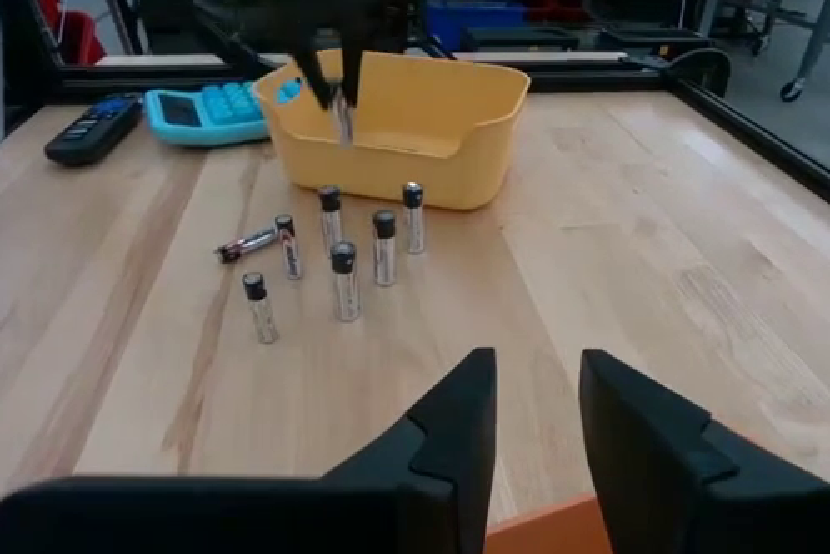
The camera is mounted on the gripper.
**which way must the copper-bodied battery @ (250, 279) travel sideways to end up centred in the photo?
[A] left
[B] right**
[B] right

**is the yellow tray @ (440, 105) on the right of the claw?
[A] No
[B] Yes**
[A] No

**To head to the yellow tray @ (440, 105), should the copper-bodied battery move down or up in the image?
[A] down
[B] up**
[B] up

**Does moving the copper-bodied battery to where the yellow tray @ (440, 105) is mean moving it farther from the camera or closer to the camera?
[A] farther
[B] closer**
[A] farther

